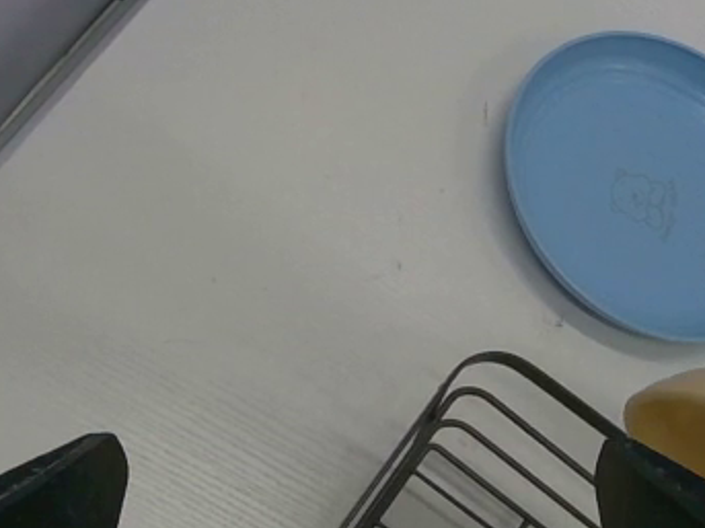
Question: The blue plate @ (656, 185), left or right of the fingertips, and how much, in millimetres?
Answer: right 166 millimetres

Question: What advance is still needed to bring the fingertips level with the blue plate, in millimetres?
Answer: roughly 310 millimetres

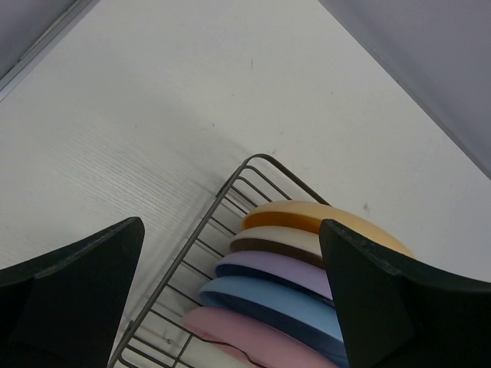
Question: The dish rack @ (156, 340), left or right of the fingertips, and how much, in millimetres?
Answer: left 90 millimetres

